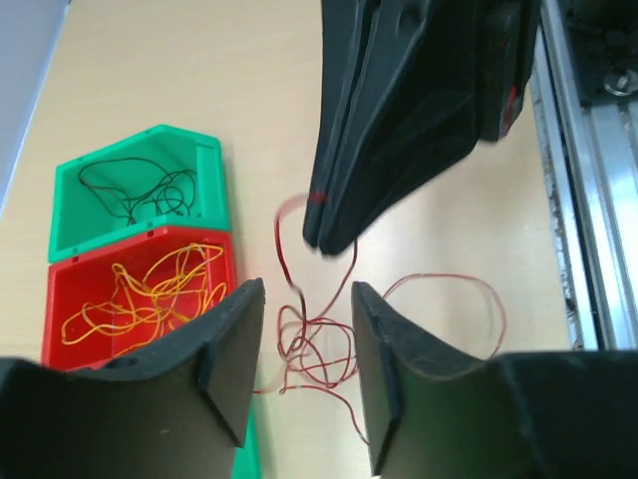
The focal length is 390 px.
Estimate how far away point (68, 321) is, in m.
0.38
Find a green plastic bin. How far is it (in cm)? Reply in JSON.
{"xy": [158, 179], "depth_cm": 47.2}
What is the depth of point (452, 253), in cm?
36.1
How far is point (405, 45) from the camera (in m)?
0.12
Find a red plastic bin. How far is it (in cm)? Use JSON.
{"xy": [81, 279], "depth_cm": 40.1}
